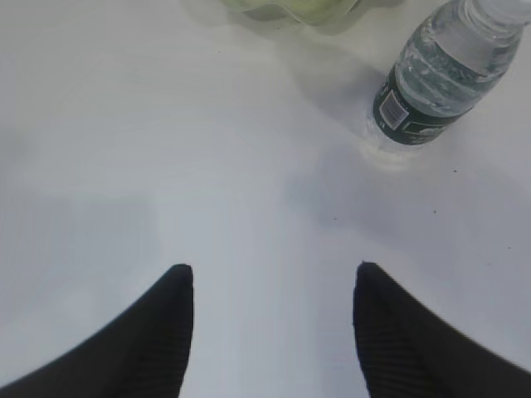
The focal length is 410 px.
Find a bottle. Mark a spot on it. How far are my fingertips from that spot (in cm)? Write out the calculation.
Where the fingertips would meet: pixel (273, 292), depth ~ 12.0 cm
Bottle: pixel (460, 53), depth ~ 22.6 cm
Ahead = object depth - fingertip depth = 22.6 - 12.0 = 10.6 cm
Right of the fingertips ~ 10.4 cm
Down from the fingertips ~ -10.4 cm
Distance = sqrt(ahead**2 + right**2 + down**2) = sqrt(10.6**2 + 10.4**2 + (-10.4)**2) = 18.1 cm
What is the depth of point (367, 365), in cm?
10.7
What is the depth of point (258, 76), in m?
0.36
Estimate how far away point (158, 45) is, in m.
0.37
